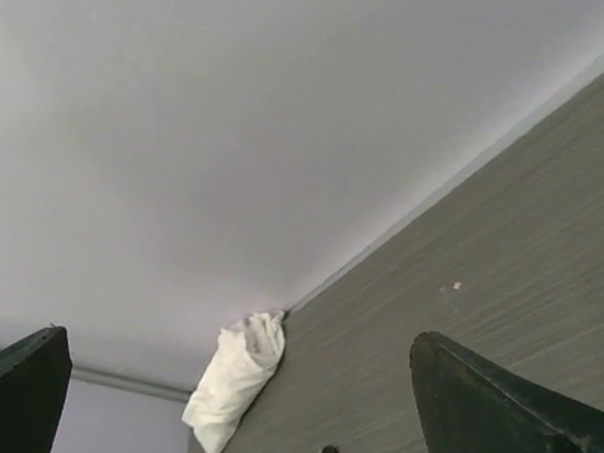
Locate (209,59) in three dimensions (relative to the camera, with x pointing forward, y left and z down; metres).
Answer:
(0.529, 0.082, -0.146)

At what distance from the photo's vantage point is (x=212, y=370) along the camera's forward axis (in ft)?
2.940

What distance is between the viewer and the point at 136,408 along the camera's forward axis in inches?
43.57

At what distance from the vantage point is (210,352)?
102.0cm

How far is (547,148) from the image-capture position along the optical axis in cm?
52.6

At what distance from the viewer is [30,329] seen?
97.4 centimetres

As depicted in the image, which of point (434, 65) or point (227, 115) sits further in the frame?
point (227, 115)

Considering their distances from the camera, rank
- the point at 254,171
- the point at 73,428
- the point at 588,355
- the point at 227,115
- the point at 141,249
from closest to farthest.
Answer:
1. the point at 588,355
2. the point at 227,115
3. the point at 254,171
4. the point at 141,249
5. the point at 73,428

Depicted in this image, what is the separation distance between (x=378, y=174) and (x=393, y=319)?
0.155 metres

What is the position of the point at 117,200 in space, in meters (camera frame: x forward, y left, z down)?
(0.687, 0.218, -0.031)

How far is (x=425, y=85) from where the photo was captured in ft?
1.806

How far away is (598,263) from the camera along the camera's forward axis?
0.443m

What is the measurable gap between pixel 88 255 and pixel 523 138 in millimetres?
552

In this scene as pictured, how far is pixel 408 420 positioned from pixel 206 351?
1.751ft

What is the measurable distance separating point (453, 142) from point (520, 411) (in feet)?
1.762

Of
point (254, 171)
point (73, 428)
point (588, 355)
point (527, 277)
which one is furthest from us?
point (73, 428)

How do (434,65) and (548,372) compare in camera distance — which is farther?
(434,65)

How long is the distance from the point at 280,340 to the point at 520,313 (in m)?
0.417

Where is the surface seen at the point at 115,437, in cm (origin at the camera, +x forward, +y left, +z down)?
(105.7, 34.8, 39.4)

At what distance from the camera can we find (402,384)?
1.930ft

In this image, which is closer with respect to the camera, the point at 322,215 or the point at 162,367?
the point at 322,215

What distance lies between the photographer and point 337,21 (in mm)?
499

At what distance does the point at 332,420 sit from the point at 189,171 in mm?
325
